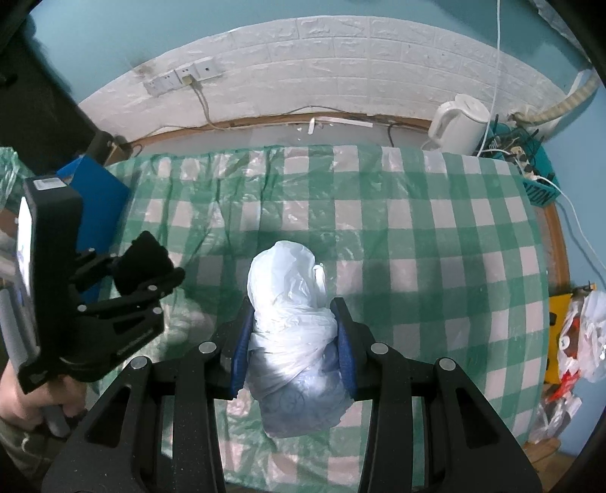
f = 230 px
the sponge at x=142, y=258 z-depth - 17 centimeters
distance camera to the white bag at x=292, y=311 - 10 centimeters
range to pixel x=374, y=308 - 22 centimeters
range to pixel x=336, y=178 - 26 centimeters
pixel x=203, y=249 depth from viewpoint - 27 centimeters
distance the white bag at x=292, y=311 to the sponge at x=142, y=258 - 15 centimeters
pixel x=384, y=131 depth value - 73 centimeters
